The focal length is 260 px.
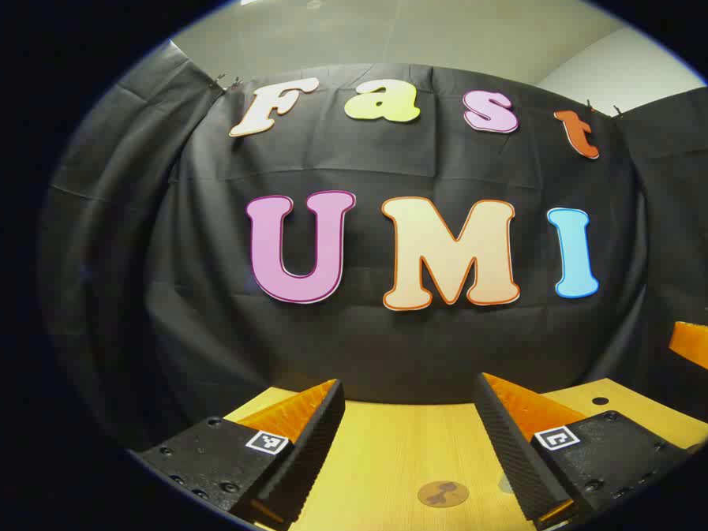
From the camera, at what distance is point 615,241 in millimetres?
457

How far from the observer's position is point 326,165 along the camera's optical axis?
62.7cm

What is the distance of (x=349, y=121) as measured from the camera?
0.627 m

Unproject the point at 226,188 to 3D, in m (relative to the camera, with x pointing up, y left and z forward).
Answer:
(0.257, 0.398, 0.668)

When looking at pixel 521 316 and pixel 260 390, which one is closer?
pixel 521 316

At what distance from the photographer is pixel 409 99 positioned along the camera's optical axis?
1.972 ft

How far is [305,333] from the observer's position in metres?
0.620

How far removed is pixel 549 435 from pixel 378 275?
53.9cm

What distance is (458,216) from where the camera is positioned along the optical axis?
1.841 ft

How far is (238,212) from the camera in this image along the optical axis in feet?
2.156

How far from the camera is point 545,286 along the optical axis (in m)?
0.509

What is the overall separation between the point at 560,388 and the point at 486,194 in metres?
0.694

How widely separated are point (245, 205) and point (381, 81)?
2.020 feet

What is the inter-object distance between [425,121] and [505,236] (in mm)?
430

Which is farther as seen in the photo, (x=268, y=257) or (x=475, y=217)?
(x=268, y=257)

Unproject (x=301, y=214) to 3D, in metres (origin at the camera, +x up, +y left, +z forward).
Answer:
(0.145, 0.136, 0.621)

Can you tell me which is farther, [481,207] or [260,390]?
[260,390]

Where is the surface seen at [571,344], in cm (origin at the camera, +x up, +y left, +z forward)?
(-25.9, -59.3, 47.9)

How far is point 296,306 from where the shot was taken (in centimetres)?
62.1

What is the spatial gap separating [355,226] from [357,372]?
16.43 inches

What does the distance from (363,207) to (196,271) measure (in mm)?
509
